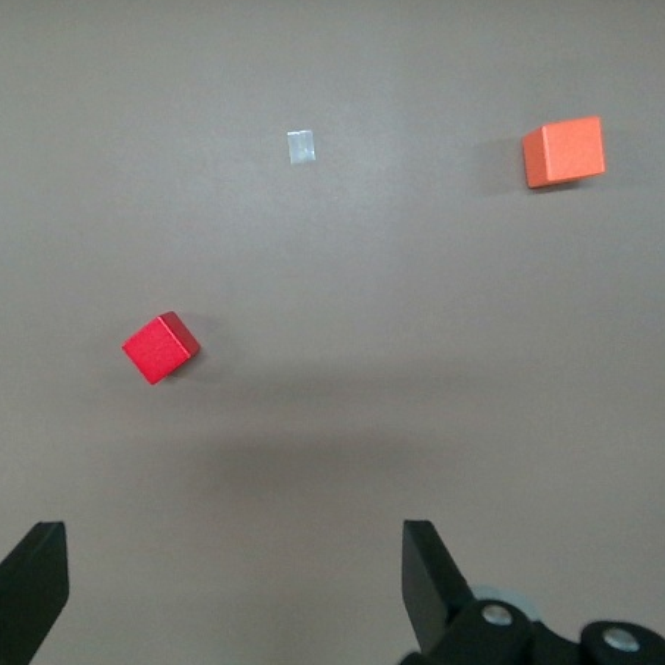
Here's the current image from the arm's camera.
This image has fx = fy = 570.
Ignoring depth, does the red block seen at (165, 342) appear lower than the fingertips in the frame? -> no
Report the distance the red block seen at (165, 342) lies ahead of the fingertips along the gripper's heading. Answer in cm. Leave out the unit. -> 37
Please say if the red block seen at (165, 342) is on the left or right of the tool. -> left
